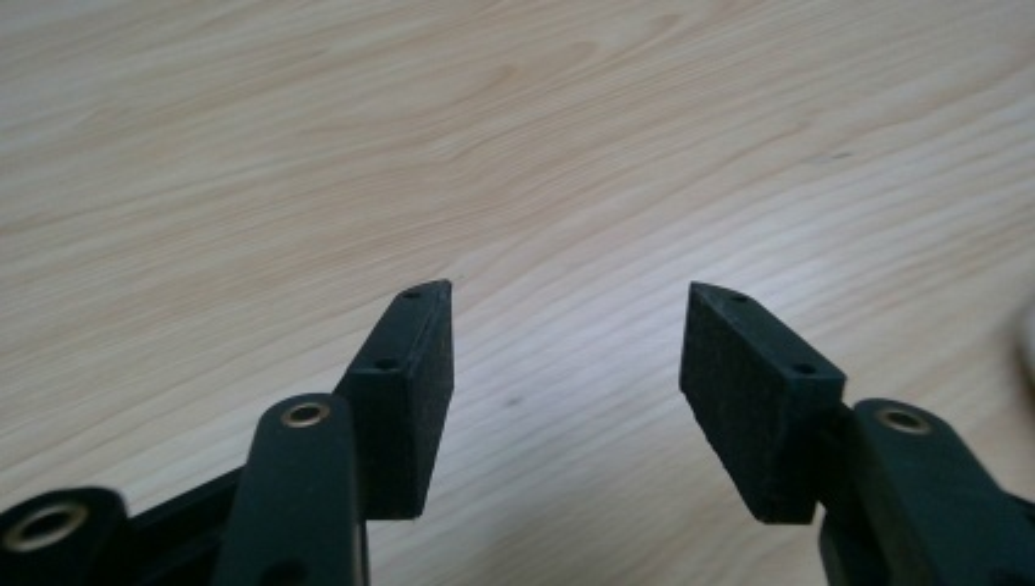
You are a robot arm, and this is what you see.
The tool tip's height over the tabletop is 4.7 cm.
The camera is 14.6 cm above the tabletop.
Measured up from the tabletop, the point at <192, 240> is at 0.0 cm.
